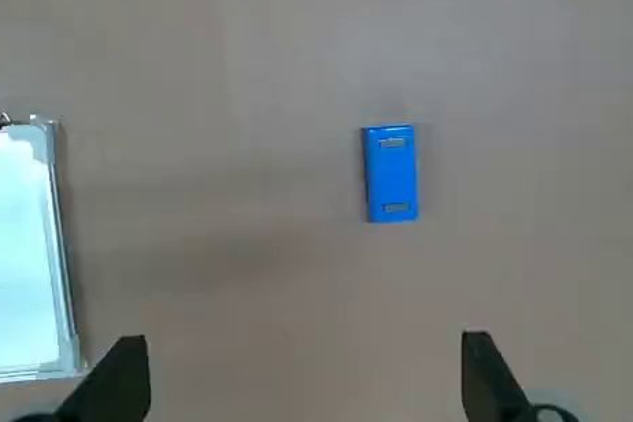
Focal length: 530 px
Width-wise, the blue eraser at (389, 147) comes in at 5.5 centimeters.
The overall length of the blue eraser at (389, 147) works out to 10.7 centimeters.
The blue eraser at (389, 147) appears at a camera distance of 58.6 centimeters.
